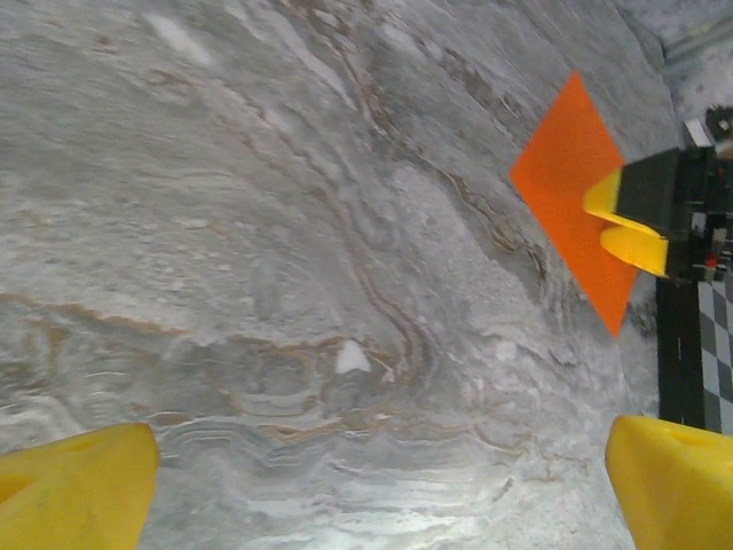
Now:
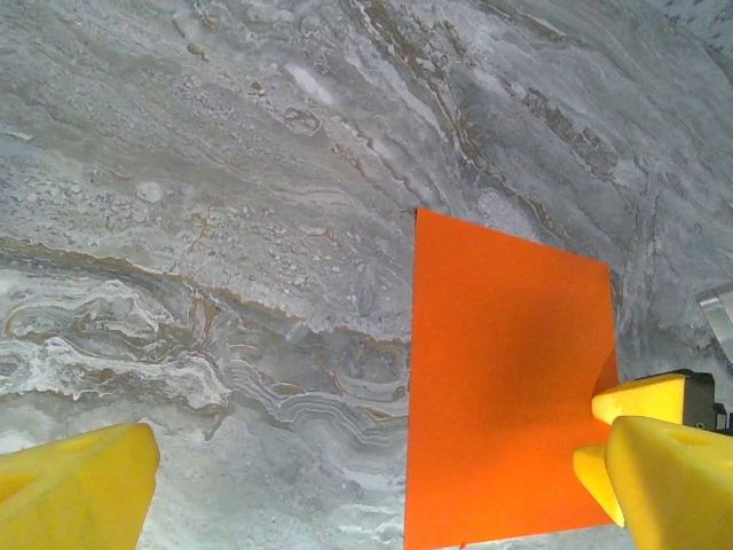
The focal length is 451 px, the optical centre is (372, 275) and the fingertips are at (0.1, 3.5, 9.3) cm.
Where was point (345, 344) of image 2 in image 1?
[241, 355]
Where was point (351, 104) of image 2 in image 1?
[234, 65]
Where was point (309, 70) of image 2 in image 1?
[178, 21]
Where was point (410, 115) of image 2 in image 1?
[310, 78]
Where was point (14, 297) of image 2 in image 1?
out of view
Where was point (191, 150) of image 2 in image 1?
[12, 126]
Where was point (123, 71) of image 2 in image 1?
out of view
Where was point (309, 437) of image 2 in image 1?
[201, 470]
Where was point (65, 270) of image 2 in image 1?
out of view
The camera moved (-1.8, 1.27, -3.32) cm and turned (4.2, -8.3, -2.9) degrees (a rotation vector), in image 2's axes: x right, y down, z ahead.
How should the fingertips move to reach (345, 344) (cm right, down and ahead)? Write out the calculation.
In image 1: (241, 355)
Lens distortion: small
Without the rotation = (241, 355) rotated by (-4.2, 8.3, 2.9) degrees = (303, 382)
Parallax in x = 303 - 345 = -42 px
Pixels from centre = 303 - 372 = -69 px
Depth = (focal length * move right - pixels from centre * move ahead) / parallax = (451 * (-1.8) - (-69) * (-3.32)) / (-42) = (-811.8 - 229.08) / (-42) = -1040.88 / (-42) = 24.8 cm
Right of the camera = (x - centre x) * depth / focal length = (345 - 372) * 24.8 / 451 = -1.5 cm
Down from the camera = (y - centre y) * depth / focal length = (344 - 275) * 24.8 / 451 = 3.8 cm
From the fingertips = (right, down, depth) - fingertips = (-1.5, 3.8, 24.8) - (0.1, 3.5, 9.3) = (-1.6, 0.3, 15.5) cm
Is that point where the fingertips would close? no
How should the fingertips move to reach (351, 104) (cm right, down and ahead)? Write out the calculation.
In image 1: (234, 65)
Lens distortion: small
Without the rotation = (234, 65) rotated by (-4.2, 8.3, 2.9) degrees = (315, 105)
Parallax in x = 315 - 351 = -36 px
Pixels from centre = 315 - 372 = -57 px
Depth = (focal length * move right - pixels from centre * move ahead) / parallax = (451 * (-1.8) - (-57) * (-3.32)) / (-36) = (-811.8 - 189.24) / (-36) = -1001.04 / (-36) = 27.8 cm
Right of the camera = (x - centre x) * depth / focal length = (351 - 372) * 27.8 / 451 = -1.3 cm
Down from the camera = (y - centre y) * depth / focal length = (104 - 275) * 27.8 / 451 = -10.5 cm
From the fingertips = (right, down, depth) - fingertips = (-1.3, -10.5, 27.8) - (0.1, 3.5, 9.3) = (-1.4, -14.0, 18.5) cm
Is that point where the fingertips would close? no
